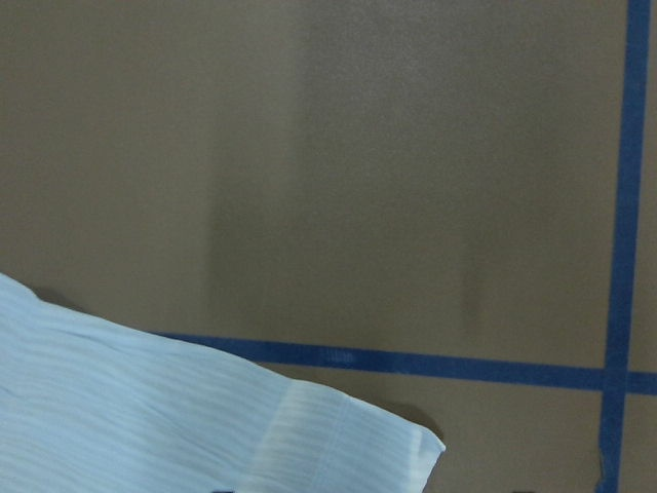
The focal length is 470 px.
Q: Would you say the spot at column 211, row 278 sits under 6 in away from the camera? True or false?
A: false
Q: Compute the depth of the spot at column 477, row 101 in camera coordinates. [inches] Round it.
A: 8 in
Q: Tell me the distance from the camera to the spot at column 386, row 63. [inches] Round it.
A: 9 in
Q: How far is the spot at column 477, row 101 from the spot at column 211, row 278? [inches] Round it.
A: 6 in
